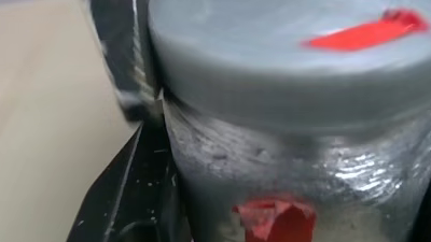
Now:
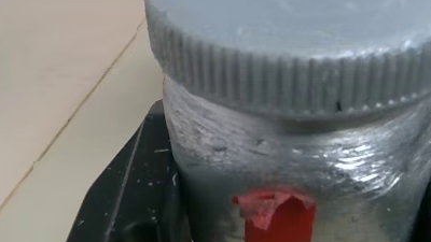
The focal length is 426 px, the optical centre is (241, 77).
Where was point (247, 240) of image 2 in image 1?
on the gripper
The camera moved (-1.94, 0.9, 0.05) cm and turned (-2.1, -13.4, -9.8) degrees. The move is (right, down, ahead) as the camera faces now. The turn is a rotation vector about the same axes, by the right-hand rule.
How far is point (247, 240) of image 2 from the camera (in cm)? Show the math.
In image 1: it moves with the camera, so can't triangulate
Estimated depth: about 6.3 cm
